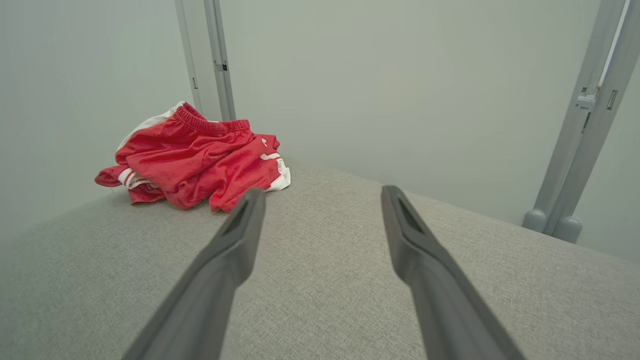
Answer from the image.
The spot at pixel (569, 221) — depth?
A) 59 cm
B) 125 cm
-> A
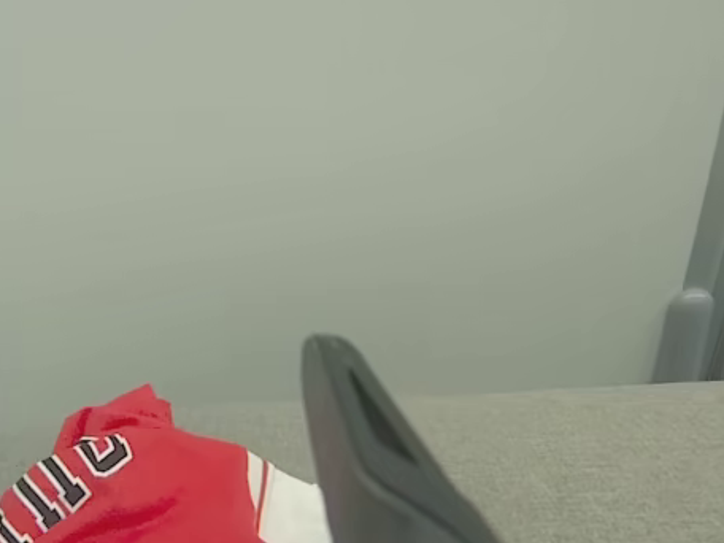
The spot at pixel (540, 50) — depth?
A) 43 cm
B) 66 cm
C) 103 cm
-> B
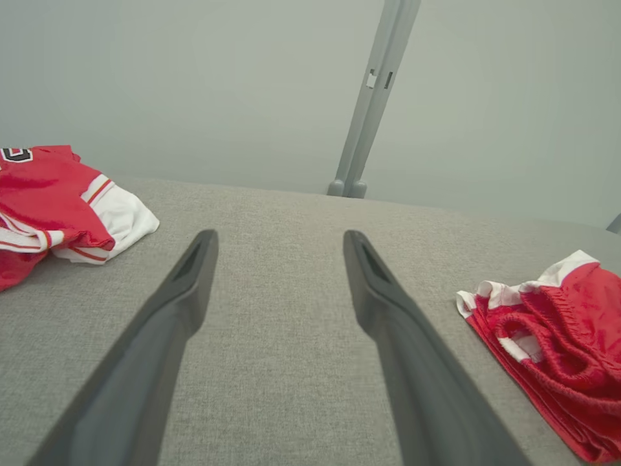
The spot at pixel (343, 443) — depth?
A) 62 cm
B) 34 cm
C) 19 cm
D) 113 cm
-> C
